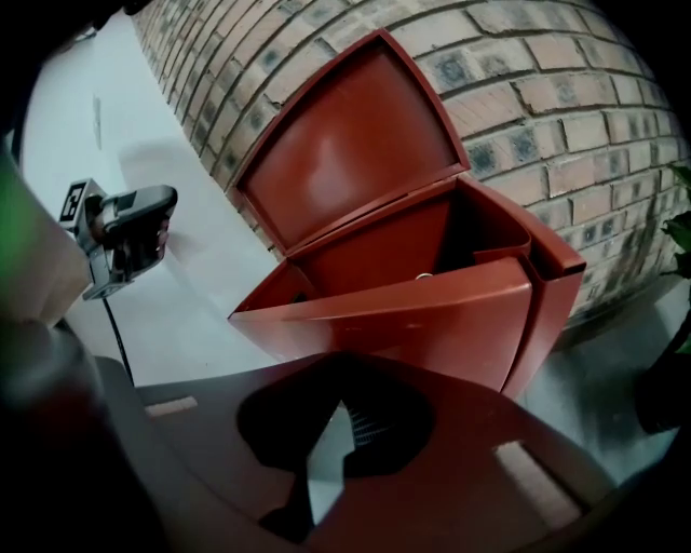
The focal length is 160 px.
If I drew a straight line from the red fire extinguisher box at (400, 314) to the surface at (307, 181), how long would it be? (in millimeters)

~264 millimeters

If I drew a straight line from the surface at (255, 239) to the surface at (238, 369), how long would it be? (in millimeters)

~343 millimeters

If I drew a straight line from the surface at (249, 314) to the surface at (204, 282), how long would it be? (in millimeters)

~245 millimeters

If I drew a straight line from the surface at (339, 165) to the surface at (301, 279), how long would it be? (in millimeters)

~231 millimeters

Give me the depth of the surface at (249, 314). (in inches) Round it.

6 inches, roughly.

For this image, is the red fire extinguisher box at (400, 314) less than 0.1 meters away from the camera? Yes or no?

yes

